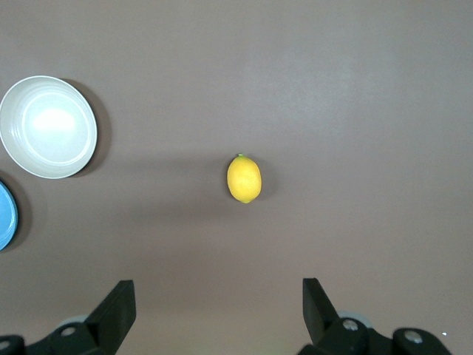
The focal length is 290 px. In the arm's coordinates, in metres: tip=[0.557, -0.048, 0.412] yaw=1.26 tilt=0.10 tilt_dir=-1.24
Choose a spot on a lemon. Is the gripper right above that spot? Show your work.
Lemon: pixel (244, 175)
Spot straight below the gripper: (245, 177)
Gap right in the image ~ -0.002 m
Gap up in the image ~ 0.004 m
Image right, in the arm's axes = (cos(yaw), sin(yaw)) = (cos(1.26), sin(1.26)) = (0.306, 0.952)
Image up, in the arm's axes = (-sin(yaw), cos(yaw)) = (-0.952, 0.306)
Move = gap right * image right + gap up * image up = -0.002 * (0.306, 0.952) + 0.004 * (-0.952, 0.306) = (-0.004, -0.001) m
Goal = tip + move = (0.557, -0.048) + (-0.004, -0.001) = (0.553, -0.049) m
Length of the move = sqrt((-0.004)**2 + (-0.001)**2) = 0.004 m
Lined up (within 0.02 m)? 0.004 < 0.02, so yes
